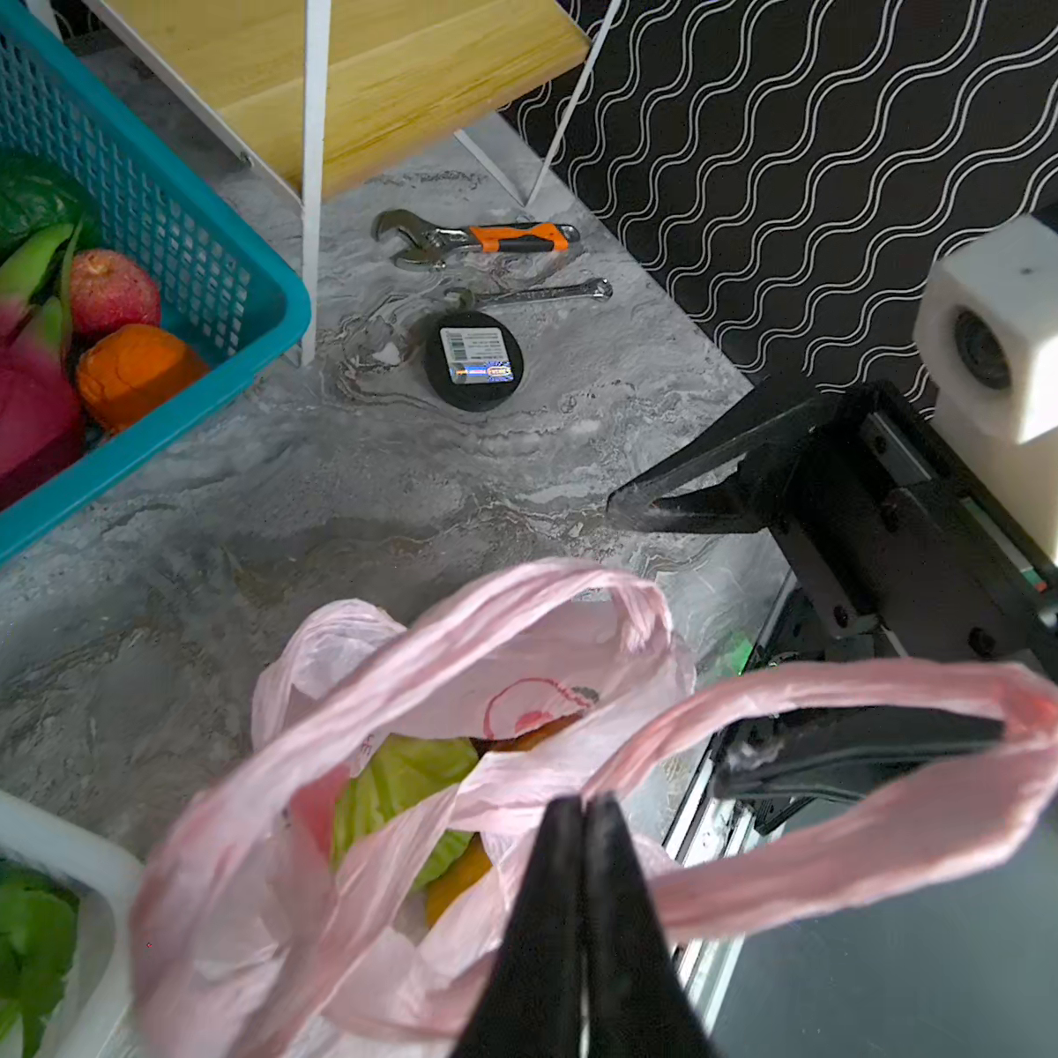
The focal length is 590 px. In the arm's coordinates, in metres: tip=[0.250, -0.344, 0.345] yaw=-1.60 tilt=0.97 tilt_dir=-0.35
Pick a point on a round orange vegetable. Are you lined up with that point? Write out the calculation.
Round orange vegetable: at (141, 365)
Spot straight below the gripper: (360, 802)
Offset right in the picture: about -0.155 m
Offset up in the picture: about 0.212 m
Picture right, in the arm's axes = (cos(yaw), sin(yaw)) = (cos(-1.60), sin(-1.60)) = (-0.029, -1.000)
Picture up, in the arm's axes = (-sin(yaw), cos(yaw)) = (1.000, -0.029)
Move = offset right * picture right + offset up * picture up = -0.155 * (-0.029, -1.000) + 0.212 * (1.000, -0.029) = (0.216, 0.149) m
Target = tip + move = (0.250, -0.344) + (0.216, 0.149) = (0.466, -0.195) m
Length of the move = sqrt(0.216^2 + 0.149^2) = 0.262 m
Lined up (within 0.02 m)? 0.262 >= 0.02, so no
